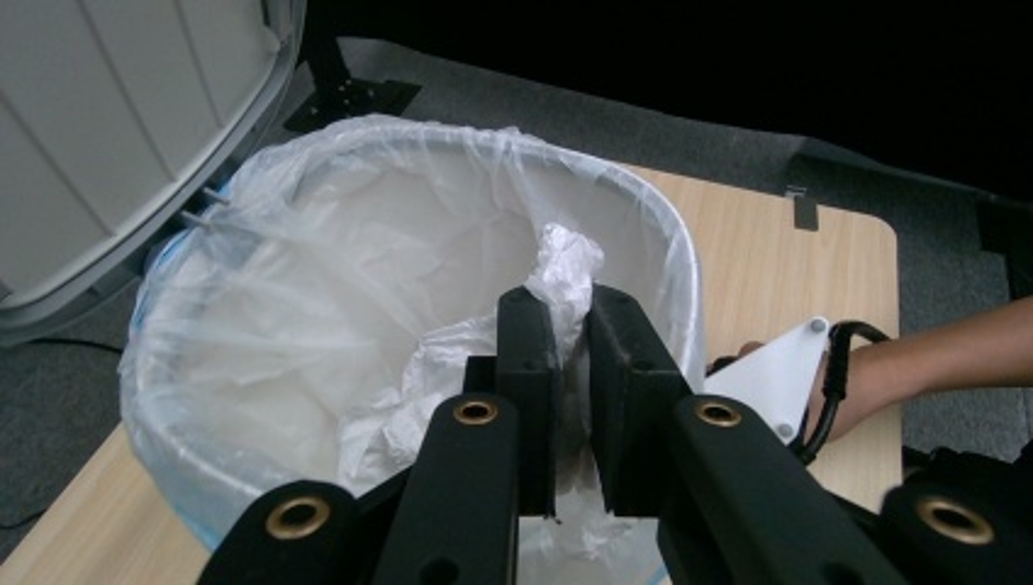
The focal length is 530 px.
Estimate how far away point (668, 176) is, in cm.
57.5
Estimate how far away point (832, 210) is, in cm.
53.3
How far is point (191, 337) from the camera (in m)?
0.212
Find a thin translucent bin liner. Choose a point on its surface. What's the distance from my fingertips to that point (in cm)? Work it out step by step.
Where the fingertips would meet: pixel (561, 327), depth ≈ 11.4 cm
Thin translucent bin liner: pixel (371, 240), depth ≈ 31.8 cm
Forward = object depth - fingertip depth = 31.8 - 11.4 = 20.4 cm
Right of the fingertips ≈ -9.7 cm
Down from the fingertips ≈ -3.9 cm
Straight-line distance = sqrt(forward^2 + right^2 + down^2) = sqrt(20.4^2 + (-9.7)^2 + (-3.9)^2) = 22.9 cm
